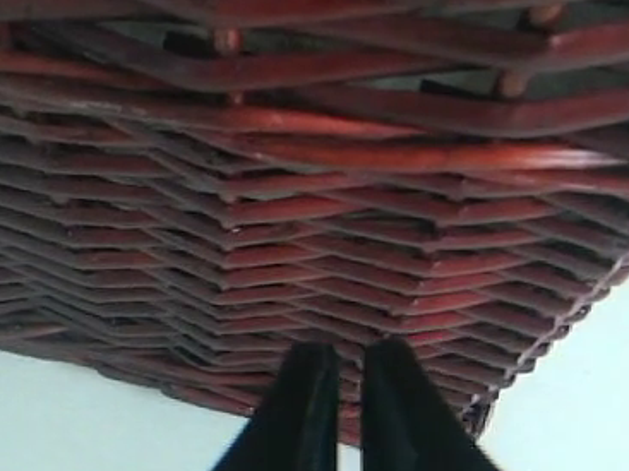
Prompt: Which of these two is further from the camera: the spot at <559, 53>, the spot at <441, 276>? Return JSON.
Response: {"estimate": "spot at <441, 276>"}

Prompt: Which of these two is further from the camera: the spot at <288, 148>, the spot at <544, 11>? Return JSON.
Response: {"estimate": "spot at <288, 148>"}

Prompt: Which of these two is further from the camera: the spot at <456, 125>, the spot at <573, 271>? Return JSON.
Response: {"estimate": "spot at <573, 271>"}

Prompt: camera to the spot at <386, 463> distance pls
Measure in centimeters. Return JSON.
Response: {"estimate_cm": 9.2}

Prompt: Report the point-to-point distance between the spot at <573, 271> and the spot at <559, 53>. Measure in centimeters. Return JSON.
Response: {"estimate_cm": 7.8}

